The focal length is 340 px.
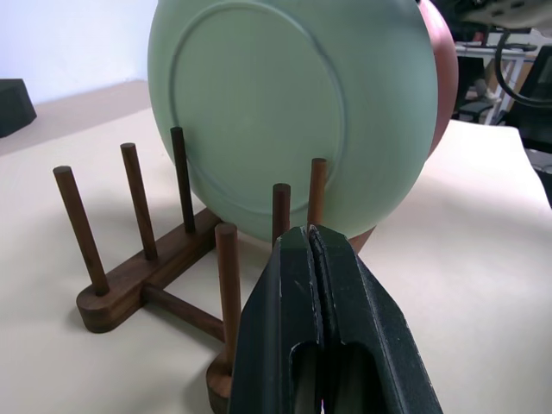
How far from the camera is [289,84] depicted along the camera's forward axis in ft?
0.555

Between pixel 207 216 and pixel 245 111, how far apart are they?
106 millimetres

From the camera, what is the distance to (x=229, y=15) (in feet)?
0.558

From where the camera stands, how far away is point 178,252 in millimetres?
231

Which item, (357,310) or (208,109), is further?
(208,109)

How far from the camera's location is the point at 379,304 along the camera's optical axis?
0.218 feet

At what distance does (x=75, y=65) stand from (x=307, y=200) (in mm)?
687

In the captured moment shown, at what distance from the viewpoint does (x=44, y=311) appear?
20.3 cm

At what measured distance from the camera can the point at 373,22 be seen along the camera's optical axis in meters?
0.143

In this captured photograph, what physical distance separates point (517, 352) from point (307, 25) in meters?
0.206

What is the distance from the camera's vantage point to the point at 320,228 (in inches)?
3.42

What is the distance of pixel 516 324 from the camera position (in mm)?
206

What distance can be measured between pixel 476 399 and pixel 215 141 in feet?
0.640

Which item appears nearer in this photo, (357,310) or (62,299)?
(357,310)

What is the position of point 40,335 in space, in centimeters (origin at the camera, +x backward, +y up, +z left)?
(-18.8, -7.1, 13.0)

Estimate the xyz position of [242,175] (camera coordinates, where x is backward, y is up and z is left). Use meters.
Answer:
(-0.209, 0.020, 0.019)

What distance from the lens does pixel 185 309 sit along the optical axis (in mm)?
191

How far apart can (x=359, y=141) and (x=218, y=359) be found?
12.2cm

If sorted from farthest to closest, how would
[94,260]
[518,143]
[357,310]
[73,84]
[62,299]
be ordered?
[73,84] > [518,143] > [62,299] > [94,260] > [357,310]

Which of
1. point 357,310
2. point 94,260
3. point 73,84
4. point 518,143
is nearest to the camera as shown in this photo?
point 357,310

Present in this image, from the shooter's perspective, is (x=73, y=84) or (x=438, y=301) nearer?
(x=438, y=301)

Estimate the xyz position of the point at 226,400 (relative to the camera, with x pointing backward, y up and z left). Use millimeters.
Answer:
(-142, -80, 20)
